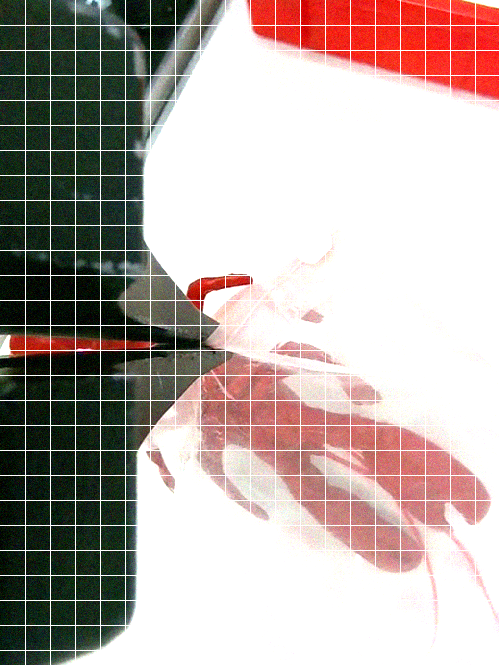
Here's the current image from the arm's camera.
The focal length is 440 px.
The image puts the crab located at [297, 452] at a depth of 30 cm.
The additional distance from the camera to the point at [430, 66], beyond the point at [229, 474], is 6 cm.
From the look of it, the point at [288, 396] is 29 cm from the camera.
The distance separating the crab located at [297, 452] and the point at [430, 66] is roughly 33 cm.
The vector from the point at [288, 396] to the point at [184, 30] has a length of 38 cm.
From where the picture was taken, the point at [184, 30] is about 43 cm away.
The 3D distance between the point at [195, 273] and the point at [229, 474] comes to 16 cm.
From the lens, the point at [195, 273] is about 37 cm away.
